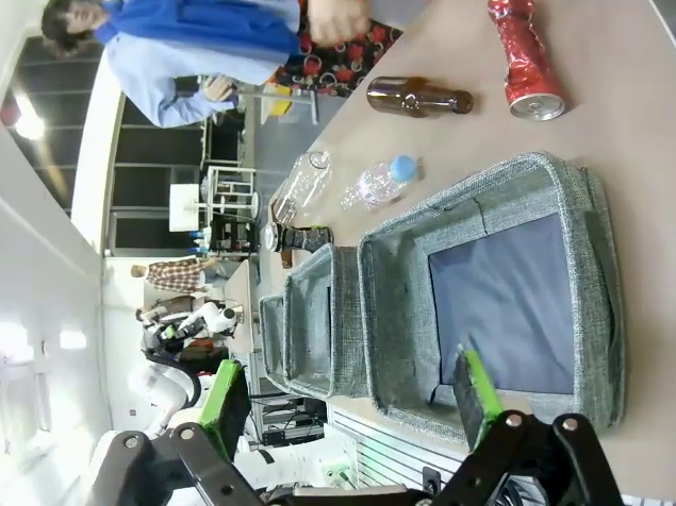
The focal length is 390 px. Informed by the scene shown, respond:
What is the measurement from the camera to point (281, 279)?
1.13m

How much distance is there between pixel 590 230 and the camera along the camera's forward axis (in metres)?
0.24

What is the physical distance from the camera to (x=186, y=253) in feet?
18.91

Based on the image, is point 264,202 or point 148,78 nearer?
point 148,78

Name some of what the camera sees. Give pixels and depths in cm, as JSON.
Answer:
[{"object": "red can", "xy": [525, 57], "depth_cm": 28.0}, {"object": "basket", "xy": [510, 303], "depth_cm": 35.0}]

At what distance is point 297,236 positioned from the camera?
75.0cm

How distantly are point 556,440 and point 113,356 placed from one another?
5958 mm

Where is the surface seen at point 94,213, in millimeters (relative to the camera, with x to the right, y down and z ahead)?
(-3778, -639, 5150)

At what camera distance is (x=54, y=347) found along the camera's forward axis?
297.4 cm

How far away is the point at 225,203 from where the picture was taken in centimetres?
511.4

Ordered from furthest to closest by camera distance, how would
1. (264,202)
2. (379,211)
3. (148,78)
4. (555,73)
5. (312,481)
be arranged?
1. (264,202)
2. (148,78)
3. (312,481)
4. (379,211)
5. (555,73)

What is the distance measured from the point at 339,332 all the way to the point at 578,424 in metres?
0.42

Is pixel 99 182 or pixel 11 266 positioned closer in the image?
pixel 11 266

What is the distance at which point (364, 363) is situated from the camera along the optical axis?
1.636 feet

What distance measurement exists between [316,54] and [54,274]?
143.30 inches

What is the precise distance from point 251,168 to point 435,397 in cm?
533.1

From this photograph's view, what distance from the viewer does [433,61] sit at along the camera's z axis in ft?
1.51

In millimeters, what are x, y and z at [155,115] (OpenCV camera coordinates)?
(-626, -478, 1174)
